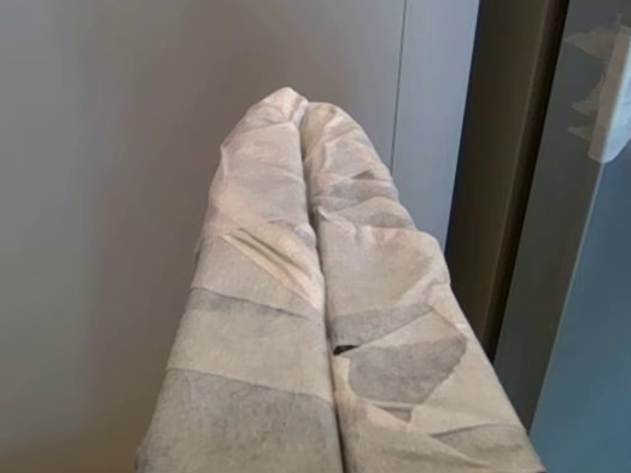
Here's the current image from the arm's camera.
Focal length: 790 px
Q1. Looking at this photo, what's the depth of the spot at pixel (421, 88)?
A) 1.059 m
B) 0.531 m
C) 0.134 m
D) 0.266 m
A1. B

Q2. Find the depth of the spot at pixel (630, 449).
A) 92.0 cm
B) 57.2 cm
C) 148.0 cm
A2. A

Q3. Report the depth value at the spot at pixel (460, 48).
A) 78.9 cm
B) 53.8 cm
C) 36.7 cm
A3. B

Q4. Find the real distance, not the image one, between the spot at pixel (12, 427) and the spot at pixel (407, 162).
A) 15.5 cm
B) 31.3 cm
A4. B

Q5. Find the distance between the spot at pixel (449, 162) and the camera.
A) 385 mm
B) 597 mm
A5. B

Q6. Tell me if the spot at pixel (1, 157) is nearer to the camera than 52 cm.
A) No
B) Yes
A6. B

